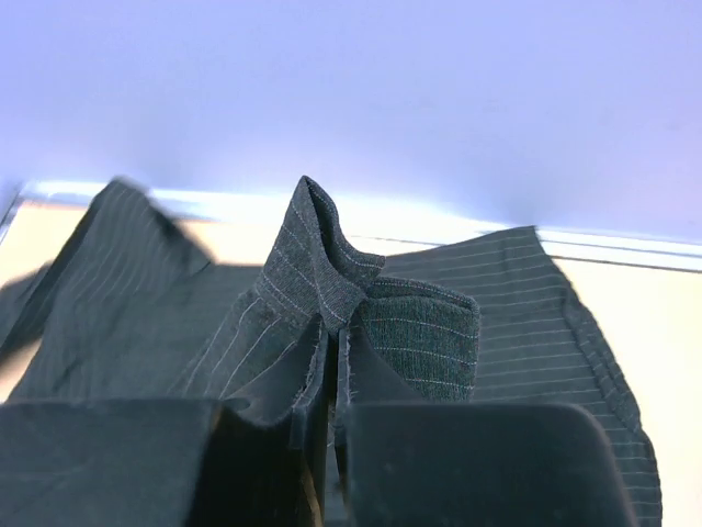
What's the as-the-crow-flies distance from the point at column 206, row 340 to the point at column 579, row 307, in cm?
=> Roughly 38.9 centimetres
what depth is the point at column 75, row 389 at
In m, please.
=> Roughly 0.467 metres
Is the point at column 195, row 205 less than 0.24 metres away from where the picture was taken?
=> No
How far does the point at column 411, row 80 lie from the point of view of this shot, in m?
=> Roughly 0.310 metres
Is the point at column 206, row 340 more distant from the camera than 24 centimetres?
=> Yes
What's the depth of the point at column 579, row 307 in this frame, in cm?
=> Roughly 43.2 centimetres
